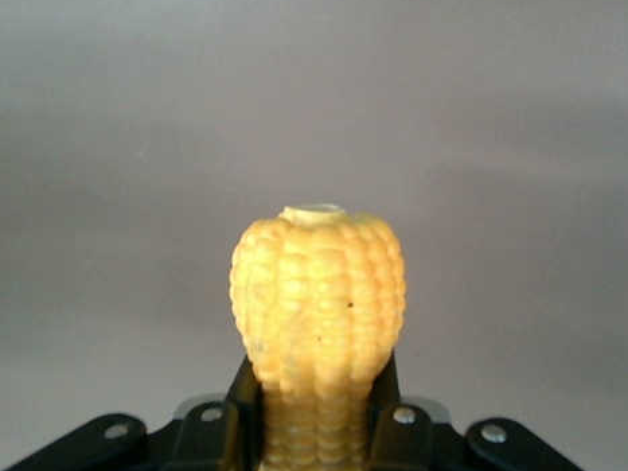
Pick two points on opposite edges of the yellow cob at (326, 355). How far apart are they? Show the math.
Actual size ≈ 3.7 cm
Opposite edges: (248, 355), (389, 355)
Size in the image = 389 - 248 = 141 px
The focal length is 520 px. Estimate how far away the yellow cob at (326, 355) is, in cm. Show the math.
Distance = focal length · actual size / size in the image = 520 · 3.7 / 141 = 13.6 cm
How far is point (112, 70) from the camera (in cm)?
39.1
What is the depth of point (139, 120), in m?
0.400
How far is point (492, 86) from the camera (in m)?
0.367
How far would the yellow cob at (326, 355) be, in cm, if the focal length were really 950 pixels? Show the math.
Distance = focal length · actual size / size in the image = 950 · 3.7 / 141 = 24.9 cm
